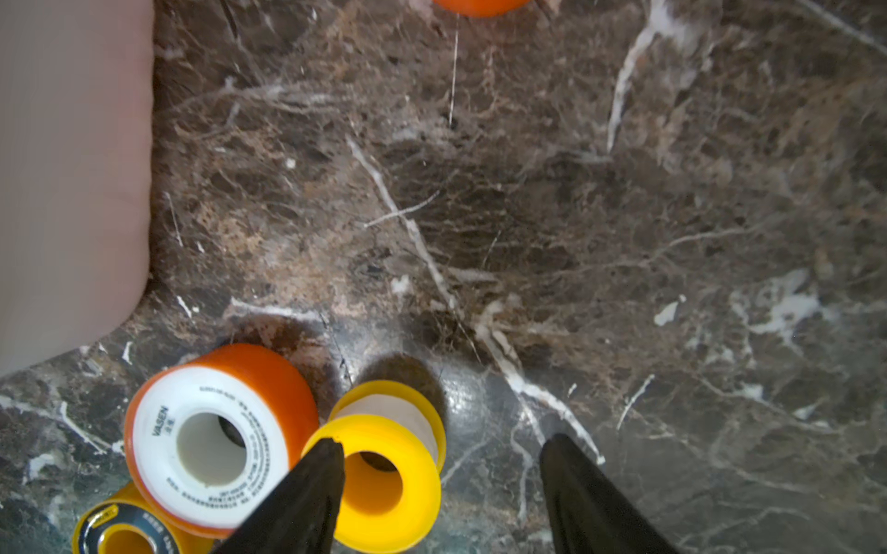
fingertip-to-plain yellow plastic tape spool at (x=423, y=484) lateral offset = 0.8 centimeters to the left
remaining stroke from fingertips to the plain yellow plastic tape spool at (x=423, y=484) = 1.1 centimeters
